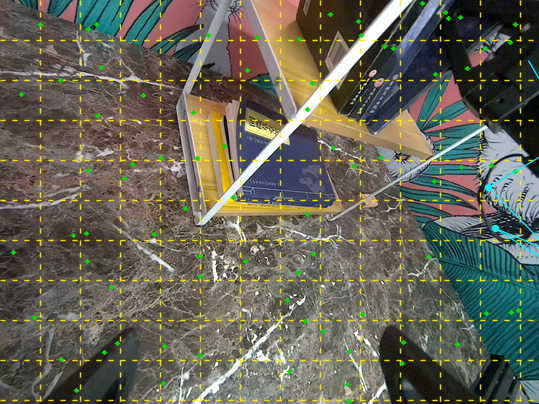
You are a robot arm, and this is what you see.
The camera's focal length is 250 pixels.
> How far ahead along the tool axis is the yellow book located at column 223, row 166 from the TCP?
0.26 m
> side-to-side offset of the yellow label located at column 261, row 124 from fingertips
0.01 m to the right
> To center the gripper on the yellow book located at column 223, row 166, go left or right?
left
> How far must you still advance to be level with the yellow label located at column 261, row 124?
0.31 m
